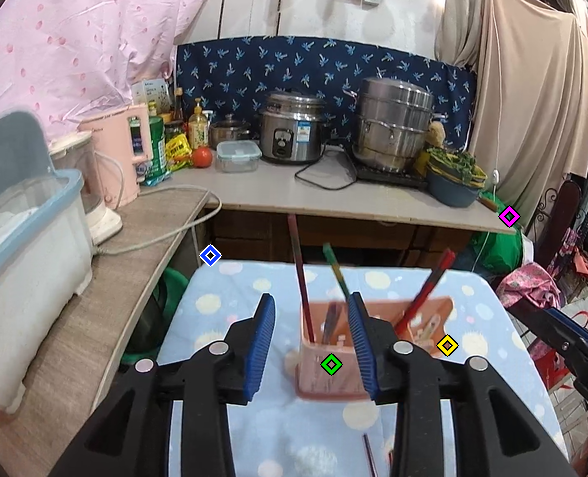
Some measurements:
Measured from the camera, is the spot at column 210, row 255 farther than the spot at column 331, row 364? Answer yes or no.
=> Yes.
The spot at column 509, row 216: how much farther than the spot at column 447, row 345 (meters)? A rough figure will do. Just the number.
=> 0.84
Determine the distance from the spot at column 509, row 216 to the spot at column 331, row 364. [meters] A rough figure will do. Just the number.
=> 1.50
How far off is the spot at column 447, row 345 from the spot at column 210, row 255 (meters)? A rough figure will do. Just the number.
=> 0.81
